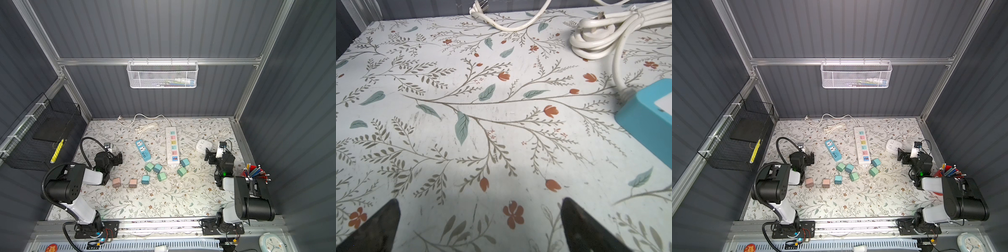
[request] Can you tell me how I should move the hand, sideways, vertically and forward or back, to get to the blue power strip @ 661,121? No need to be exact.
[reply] Looks like 15cm to the right, 3cm up and 5cm forward.
